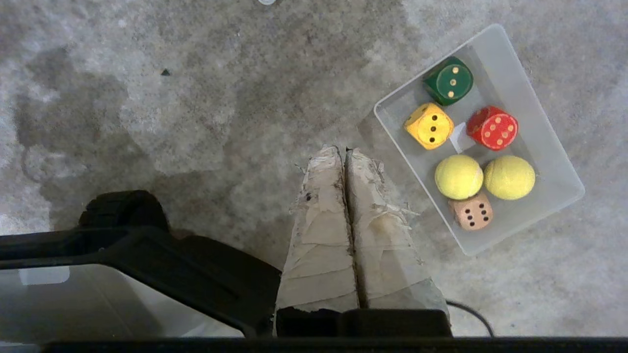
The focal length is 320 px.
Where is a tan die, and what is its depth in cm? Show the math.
Location: (471, 211)
Edges: (455, 217), (492, 207)
Size in the image = √((492 − 455)² + (217 − 207)²) = 38 px
True size ≈ 5.4 cm
Depth = focal length × true size ÷ size in the image = 320 × 5.4 ÷ 38 = 45.5 cm
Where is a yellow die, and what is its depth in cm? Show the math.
Location: (429, 126)
Edges: (416, 140), (444, 112)
Size in the image = √((444 − 416)² + (140 − 112)²) = 40 px
True size ≈ 5.1 cm
Depth = focal length × true size ÷ size in the image = 320 × 5.1 ÷ 40 = 40.8 cm
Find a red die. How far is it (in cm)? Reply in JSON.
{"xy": [492, 128], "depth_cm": 42.3}
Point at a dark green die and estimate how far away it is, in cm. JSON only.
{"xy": [448, 81], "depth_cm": 40.2}
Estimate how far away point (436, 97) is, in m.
0.421
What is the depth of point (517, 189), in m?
0.439
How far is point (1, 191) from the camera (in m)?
0.535
